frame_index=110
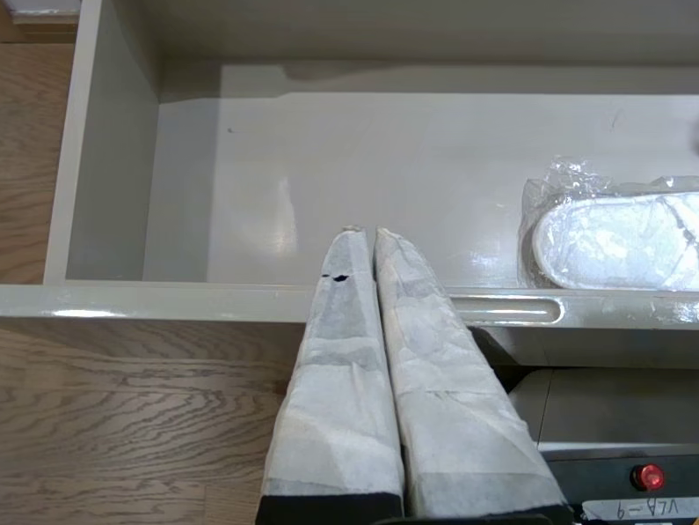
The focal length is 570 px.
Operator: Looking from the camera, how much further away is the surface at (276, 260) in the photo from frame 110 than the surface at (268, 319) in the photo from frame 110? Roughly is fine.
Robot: Approx. 23cm.
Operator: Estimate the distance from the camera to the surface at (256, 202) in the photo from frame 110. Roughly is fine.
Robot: Approx. 56cm.
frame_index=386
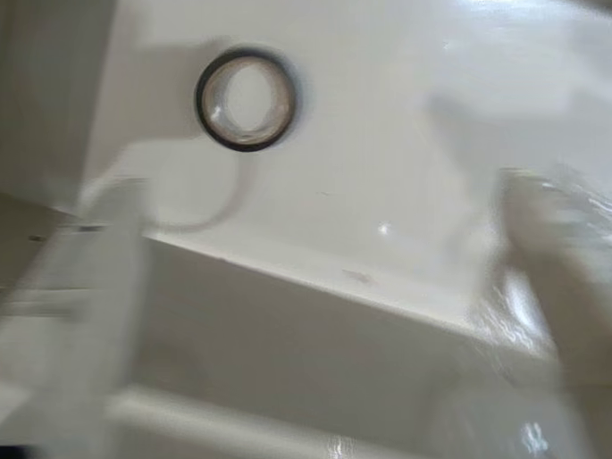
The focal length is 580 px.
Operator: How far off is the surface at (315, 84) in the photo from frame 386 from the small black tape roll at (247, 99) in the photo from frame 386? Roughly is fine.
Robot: Approx. 5cm.
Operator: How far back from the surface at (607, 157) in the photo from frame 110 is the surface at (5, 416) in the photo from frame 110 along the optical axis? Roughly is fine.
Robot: Approx. 30cm.
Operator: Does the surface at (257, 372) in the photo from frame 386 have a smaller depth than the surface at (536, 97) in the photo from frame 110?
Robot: Yep.
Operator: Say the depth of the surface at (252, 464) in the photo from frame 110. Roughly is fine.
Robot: Approx. 87cm.
